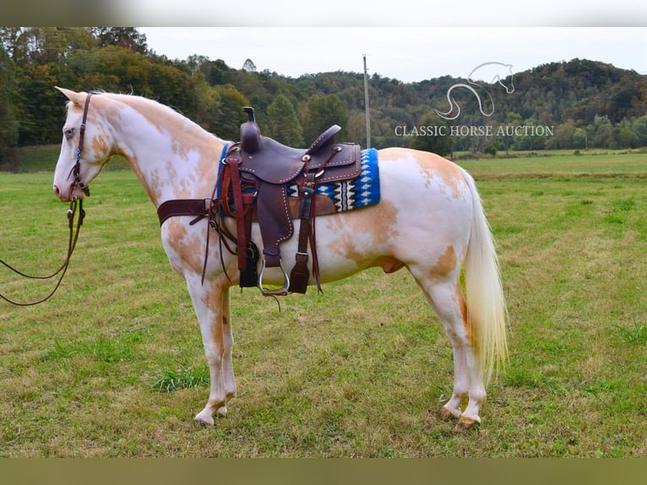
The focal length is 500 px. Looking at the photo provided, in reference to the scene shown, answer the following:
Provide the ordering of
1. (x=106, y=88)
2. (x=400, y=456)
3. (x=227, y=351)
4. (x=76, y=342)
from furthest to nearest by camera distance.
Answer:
(x=106, y=88) → (x=76, y=342) → (x=227, y=351) → (x=400, y=456)

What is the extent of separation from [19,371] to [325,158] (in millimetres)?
3255

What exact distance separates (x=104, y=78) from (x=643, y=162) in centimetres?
1906

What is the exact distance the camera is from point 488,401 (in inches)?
139

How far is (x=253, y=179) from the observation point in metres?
3.15

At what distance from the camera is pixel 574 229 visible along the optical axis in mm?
9570

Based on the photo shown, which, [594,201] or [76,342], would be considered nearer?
[76,342]

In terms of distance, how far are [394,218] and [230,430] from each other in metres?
1.78

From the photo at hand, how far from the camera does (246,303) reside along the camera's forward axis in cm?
605

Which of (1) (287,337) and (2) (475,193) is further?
(1) (287,337)

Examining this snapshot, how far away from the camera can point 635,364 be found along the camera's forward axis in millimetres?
3951

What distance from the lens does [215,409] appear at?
3.46 meters

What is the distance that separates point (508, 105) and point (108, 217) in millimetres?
13350

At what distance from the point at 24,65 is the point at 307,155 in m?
22.2

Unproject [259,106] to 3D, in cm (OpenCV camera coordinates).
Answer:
(-220, -468, 1709)

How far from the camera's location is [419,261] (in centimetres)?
311

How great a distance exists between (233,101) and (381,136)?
15.4 feet

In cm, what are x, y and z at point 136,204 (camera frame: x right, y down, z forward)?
(-538, -108, 1425)

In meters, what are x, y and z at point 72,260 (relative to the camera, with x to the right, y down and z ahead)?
(-4.18, 0.30, 8.24)

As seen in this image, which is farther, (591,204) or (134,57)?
(134,57)

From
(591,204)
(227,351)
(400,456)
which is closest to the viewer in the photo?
(400,456)

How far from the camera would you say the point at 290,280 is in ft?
10.6

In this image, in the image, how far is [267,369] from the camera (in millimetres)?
4199
